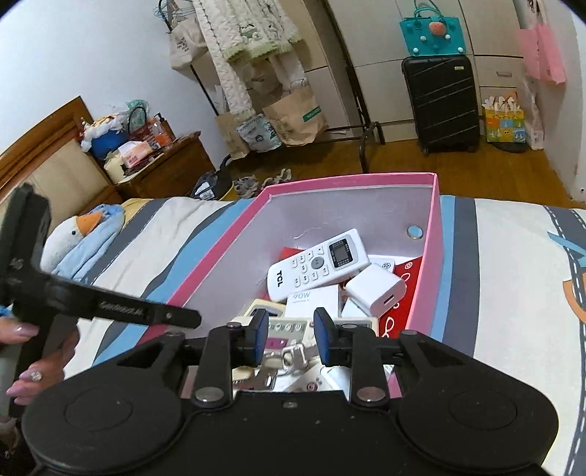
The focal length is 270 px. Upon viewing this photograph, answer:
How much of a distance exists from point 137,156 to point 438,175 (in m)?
1.377

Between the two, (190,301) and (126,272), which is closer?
(190,301)

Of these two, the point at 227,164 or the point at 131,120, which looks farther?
the point at 227,164

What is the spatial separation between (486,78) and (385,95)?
2.090ft

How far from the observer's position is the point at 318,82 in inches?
56.67

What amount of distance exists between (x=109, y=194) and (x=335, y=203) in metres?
1.194

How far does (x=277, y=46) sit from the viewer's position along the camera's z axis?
44.35 inches

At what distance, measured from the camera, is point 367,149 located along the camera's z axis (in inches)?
59.95

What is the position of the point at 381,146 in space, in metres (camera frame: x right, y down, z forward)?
(0.562, -0.665, 1.491)

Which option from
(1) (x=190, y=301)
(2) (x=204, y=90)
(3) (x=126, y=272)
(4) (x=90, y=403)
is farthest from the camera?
(2) (x=204, y=90)

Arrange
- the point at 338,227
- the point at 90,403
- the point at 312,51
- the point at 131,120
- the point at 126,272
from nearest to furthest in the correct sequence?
the point at 90,403 < the point at 338,227 < the point at 126,272 < the point at 131,120 < the point at 312,51

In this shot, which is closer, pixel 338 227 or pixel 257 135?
pixel 338 227

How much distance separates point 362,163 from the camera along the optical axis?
126.5cm

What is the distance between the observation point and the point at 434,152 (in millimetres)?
1259

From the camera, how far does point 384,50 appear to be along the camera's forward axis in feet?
3.557

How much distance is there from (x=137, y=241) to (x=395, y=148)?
55.67 inches

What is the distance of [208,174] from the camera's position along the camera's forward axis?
1202mm

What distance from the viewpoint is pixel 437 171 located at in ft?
3.733

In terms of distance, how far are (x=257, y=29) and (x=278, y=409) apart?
5.001 feet

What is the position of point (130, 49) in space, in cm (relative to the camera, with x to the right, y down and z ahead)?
(-93.4, -121.7, 104.9)

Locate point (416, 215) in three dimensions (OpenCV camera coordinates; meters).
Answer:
(0.132, -0.042, 0.260)

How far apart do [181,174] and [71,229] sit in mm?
586

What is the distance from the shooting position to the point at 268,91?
1.541m
